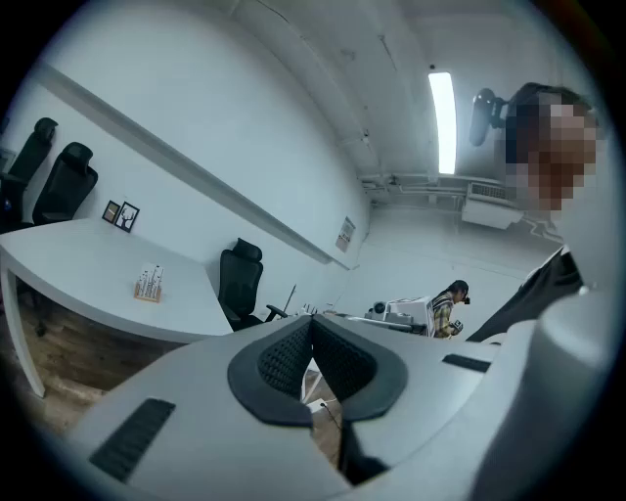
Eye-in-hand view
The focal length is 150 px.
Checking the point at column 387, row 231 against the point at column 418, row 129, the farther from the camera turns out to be the point at column 387, row 231.
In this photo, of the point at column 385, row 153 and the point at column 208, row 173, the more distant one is the point at column 385, row 153.
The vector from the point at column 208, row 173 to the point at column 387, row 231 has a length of 2.83m.
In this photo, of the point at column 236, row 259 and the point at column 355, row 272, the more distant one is the point at column 355, row 272.
